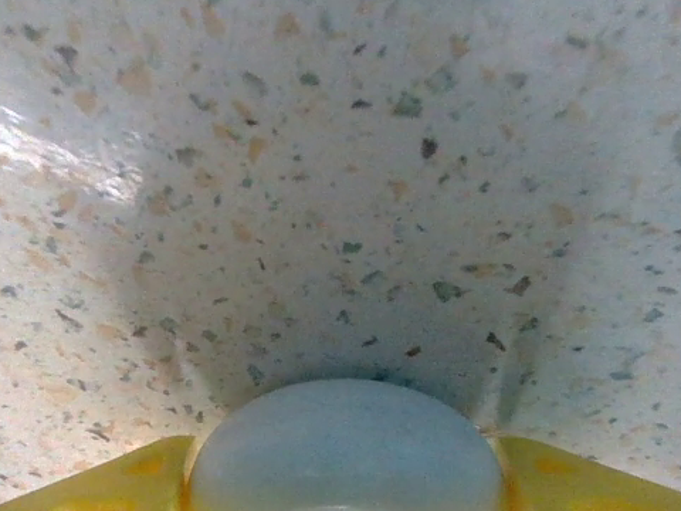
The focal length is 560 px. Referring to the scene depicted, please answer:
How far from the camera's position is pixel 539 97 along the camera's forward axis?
0.203 feet

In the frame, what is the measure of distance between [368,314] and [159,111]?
0.126 ft

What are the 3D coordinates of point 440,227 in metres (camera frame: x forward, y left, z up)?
(0.071, -0.013, 0.004)

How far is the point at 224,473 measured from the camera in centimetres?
7.4

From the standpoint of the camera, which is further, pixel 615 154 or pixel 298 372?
pixel 298 372

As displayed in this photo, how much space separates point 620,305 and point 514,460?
2.7 centimetres

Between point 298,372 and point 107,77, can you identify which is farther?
point 298,372

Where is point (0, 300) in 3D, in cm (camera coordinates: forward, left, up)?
(8.1, 5.0, -0.7)

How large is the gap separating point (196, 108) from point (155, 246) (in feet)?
0.068

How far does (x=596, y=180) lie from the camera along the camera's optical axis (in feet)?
0.219

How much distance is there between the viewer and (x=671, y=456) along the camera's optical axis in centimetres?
9.3

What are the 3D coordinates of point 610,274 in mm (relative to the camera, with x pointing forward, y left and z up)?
(74, -36, -3)

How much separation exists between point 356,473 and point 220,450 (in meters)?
0.020

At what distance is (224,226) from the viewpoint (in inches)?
2.85

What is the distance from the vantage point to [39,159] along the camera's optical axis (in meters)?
0.068

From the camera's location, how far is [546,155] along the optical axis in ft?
0.214

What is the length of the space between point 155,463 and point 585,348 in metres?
0.065

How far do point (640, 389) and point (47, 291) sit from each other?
0.090 metres

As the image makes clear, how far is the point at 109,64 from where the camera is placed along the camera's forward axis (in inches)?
2.43

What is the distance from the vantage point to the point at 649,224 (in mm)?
70
